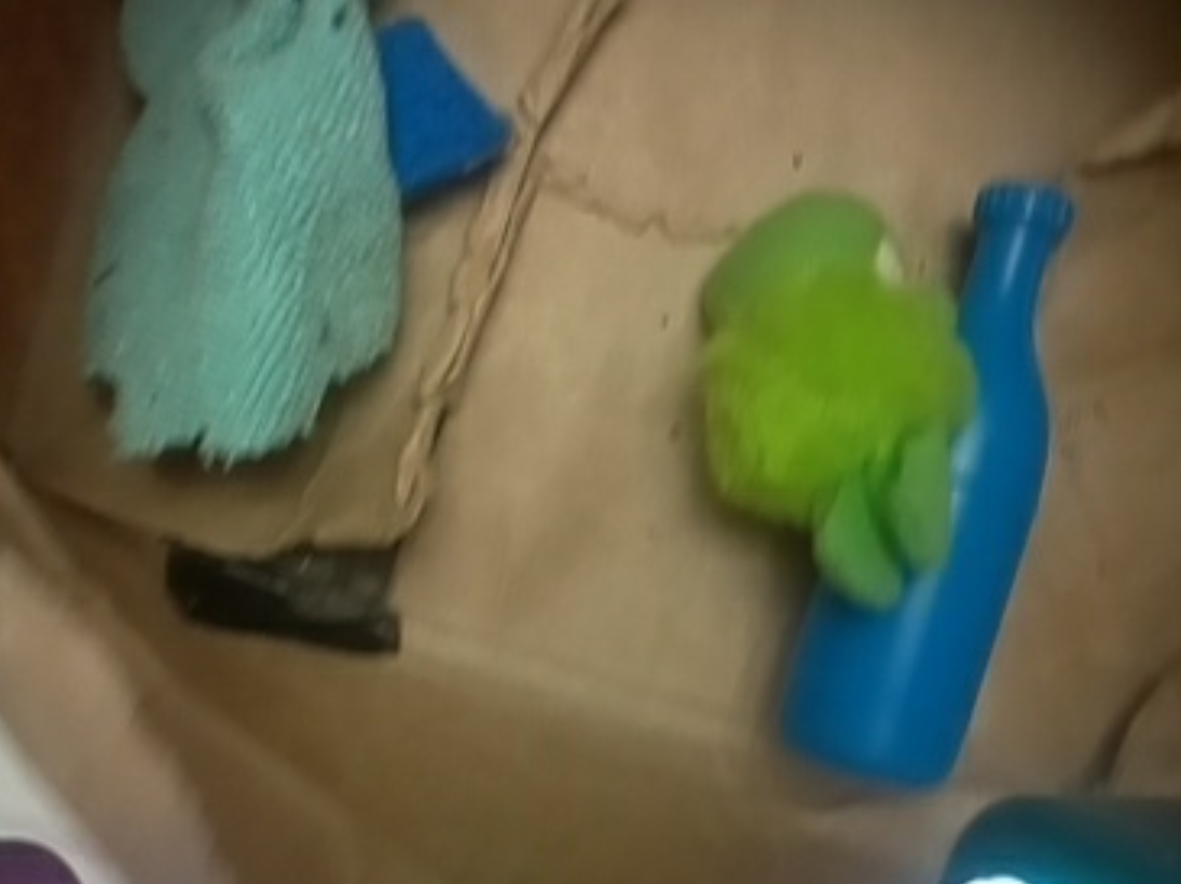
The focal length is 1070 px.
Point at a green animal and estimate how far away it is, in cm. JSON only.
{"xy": [836, 364], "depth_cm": 17.2}
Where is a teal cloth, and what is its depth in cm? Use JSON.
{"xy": [247, 260], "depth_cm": 17.0}
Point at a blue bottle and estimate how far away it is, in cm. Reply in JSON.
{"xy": [881, 697], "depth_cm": 18.3}
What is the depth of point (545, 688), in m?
0.218
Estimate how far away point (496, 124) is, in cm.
19.4
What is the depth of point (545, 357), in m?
0.217
